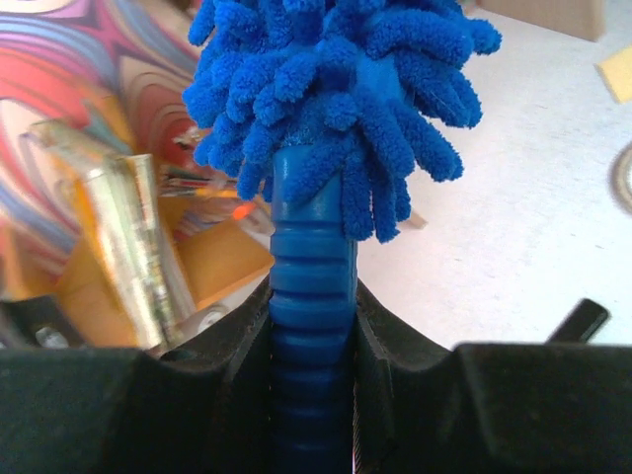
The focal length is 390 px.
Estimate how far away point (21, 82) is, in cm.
46.9
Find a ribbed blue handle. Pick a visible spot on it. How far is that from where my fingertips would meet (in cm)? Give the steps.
Where the fingertips would meet: at (311, 283), depth: about 14.9 cm
Ribbed blue handle: at (312, 274), depth: about 10.3 cm
Forward = object depth - fingertip depth = 10.3 - 14.9 = -4.6 cm
Right of the fingertips: about 0.1 cm
Down from the fingertips: about -0.8 cm
Total distance = sqrt(forward^2 + right^2 + down^2) = sqrt((-4.6)^2 + 0.1^2 + (-0.8)^2) = 4.7 cm
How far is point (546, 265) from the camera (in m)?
0.350
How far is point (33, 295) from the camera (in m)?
0.376
